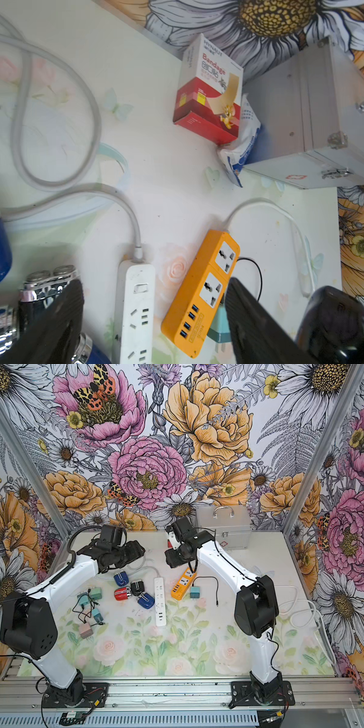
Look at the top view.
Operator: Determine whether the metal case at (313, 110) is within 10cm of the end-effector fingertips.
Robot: No
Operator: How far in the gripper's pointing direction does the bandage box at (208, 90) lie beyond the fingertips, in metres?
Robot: 0.279m
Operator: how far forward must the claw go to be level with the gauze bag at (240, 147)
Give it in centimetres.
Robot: 25.4cm
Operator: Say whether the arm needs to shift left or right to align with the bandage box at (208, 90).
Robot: Right
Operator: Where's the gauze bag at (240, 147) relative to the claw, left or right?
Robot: Right
